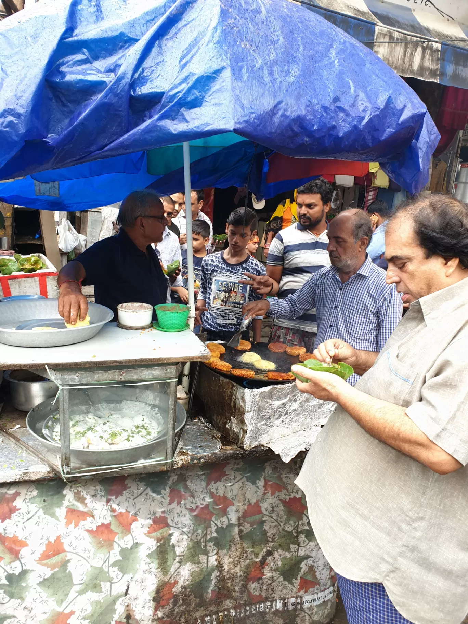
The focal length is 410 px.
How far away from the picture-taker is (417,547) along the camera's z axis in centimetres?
139

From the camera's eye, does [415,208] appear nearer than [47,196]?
Yes

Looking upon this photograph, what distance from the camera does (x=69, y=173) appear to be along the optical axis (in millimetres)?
3137

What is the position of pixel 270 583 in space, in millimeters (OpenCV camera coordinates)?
(224, 1656, 2521)

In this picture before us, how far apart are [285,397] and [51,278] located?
3.51m

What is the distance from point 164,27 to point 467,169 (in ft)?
20.9

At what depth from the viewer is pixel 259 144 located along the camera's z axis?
317cm

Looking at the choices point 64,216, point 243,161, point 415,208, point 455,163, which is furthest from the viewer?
point 64,216

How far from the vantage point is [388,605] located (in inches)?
59.8

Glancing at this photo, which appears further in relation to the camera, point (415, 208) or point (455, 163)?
point (455, 163)

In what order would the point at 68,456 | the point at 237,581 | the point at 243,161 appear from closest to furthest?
1. the point at 68,456
2. the point at 237,581
3. the point at 243,161

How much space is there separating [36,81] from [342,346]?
1.65 m

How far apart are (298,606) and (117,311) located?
2.19 metres

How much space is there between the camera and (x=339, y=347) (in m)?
1.96

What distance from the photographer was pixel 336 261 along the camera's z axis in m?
2.85

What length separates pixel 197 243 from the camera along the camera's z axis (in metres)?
4.90

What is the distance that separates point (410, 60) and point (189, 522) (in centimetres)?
396

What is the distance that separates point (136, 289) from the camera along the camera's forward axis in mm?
2953

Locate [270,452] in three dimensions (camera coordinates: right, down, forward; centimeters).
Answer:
(20, 79, 231)

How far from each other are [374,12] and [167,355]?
4038mm

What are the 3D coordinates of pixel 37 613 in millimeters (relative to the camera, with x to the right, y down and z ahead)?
(-952, 1463, 2006)

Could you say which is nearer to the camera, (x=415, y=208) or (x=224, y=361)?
(x=415, y=208)

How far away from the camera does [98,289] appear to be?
9.60 feet
